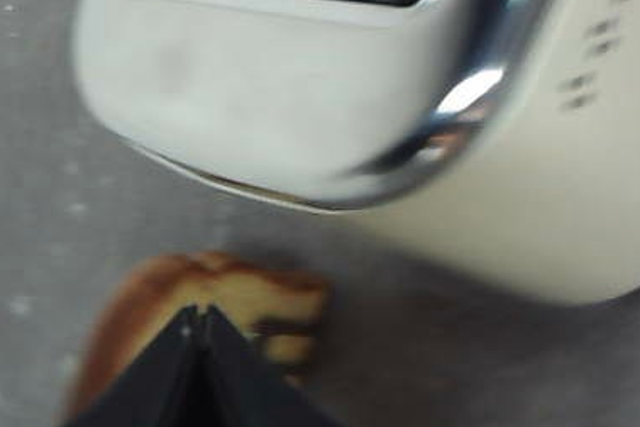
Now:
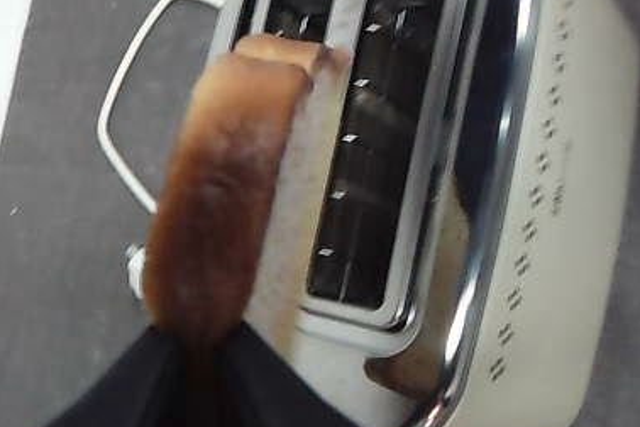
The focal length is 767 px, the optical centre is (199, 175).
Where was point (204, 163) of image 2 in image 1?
moved
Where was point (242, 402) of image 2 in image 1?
on the gripper
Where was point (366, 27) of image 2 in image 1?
out of view
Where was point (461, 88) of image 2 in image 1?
out of view
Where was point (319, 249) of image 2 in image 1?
out of view
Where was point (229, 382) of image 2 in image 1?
on the gripper
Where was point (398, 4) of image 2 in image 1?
out of view
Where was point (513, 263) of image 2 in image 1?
out of view
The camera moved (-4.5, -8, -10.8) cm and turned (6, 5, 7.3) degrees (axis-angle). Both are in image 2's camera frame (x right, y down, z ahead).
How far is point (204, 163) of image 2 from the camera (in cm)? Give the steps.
In image 1: it moved, so can't triangulate
Depth ≈ 11.7 cm
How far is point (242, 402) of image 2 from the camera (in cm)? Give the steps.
In image 1: it moves with the camera, so can't triangulate
Depth ≈ 9.6 cm
